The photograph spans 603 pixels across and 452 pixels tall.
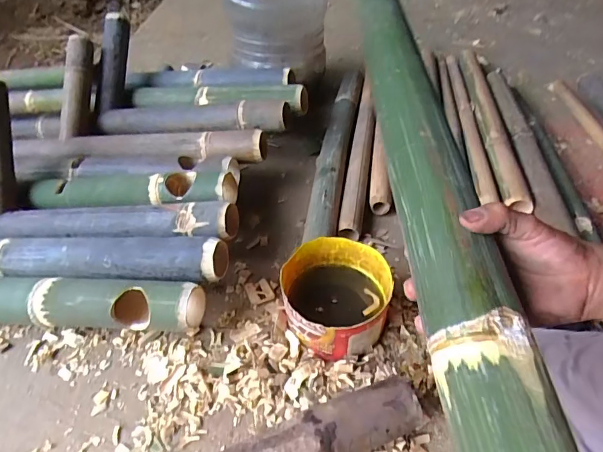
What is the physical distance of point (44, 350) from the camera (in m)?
0.630

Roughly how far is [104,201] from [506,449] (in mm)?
674

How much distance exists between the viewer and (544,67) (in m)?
1.076

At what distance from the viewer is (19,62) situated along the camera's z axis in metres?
1.740

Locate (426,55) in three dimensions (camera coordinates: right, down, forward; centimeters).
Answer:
(36.2, -49.6, 120.6)

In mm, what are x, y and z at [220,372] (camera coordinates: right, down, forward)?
(-110, 197, 597)

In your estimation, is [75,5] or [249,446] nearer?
[249,446]

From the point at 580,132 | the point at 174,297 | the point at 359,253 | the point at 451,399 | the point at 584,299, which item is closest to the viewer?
the point at 451,399

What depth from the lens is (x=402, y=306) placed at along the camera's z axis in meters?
0.661

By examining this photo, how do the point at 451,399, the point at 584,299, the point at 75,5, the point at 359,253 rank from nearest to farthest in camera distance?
the point at 451,399 < the point at 584,299 < the point at 359,253 < the point at 75,5

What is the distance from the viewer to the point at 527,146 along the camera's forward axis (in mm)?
821

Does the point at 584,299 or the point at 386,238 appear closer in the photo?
the point at 584,299

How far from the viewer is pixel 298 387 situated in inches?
22.60

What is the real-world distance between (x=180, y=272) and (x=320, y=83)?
0.623 m

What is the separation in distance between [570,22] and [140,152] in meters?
1.250

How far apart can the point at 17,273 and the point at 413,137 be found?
23.33 inches

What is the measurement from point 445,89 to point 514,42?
41.1cm

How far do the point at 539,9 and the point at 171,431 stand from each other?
145.8 centimetres

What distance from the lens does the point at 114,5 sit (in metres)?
2.147

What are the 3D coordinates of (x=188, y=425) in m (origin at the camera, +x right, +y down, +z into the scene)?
(-0.142, 0.249, 0.558)

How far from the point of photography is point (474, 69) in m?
1.033

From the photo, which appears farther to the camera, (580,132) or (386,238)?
(580,132)

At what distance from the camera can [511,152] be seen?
0.809 meters
